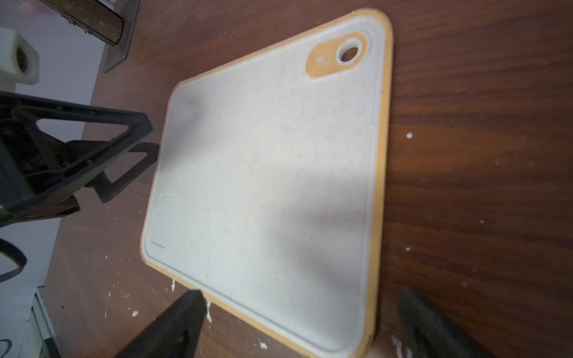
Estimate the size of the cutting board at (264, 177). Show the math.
Physical span ≈ 20.3 cm
Opposite edges: (257, 327), (272, 45)
Apparent span = √((272 - 257)² + (327 - 45)²) = 282 px
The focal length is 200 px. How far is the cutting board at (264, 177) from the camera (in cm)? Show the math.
Depth = focal length × physical span / apparent span = 200 × 20.3 / 282 = 14.4 cm
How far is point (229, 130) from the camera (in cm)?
18.2
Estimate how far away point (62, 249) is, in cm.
41.3
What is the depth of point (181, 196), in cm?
20.7
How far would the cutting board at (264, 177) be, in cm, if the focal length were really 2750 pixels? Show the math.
Depth = focal length × physical span / apparent span = 2750 × 20.3 / 282 = 198.0 cm
